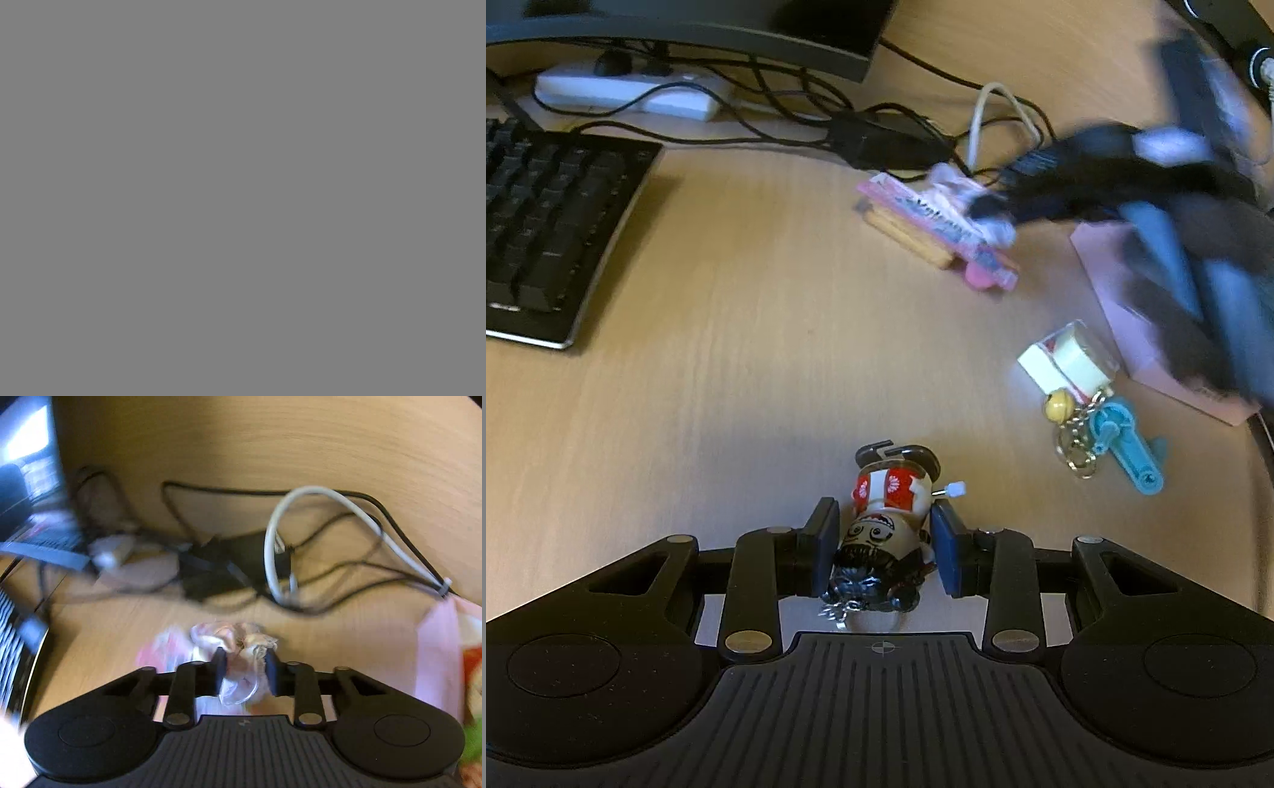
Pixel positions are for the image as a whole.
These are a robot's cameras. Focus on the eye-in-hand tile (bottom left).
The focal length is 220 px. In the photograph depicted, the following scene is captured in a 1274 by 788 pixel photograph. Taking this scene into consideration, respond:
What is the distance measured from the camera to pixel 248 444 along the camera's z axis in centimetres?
17.6

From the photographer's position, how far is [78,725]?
0.04 metres

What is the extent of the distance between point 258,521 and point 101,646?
219 mm

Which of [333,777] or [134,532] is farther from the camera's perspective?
[134,532]

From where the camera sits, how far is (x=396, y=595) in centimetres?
21.9

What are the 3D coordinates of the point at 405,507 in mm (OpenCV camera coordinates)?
(157, -89, 167)

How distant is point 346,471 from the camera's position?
0.17 metres

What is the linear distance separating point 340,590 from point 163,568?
0.682ft

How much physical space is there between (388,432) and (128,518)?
0.33 metres

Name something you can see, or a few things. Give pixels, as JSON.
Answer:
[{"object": "crumpled wrapper", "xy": [238, 637]}]

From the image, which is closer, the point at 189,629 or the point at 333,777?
the point at 333,777

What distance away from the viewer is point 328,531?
0.729 feet

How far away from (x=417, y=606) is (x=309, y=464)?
0.20 meters

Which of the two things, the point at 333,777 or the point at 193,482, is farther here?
the point at 193,482

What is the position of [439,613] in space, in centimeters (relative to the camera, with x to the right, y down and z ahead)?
(18.0, 1.3, 15.1)

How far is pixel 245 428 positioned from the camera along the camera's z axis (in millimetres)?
164

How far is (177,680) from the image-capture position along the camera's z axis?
78 millimetres

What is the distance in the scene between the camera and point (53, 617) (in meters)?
0.23
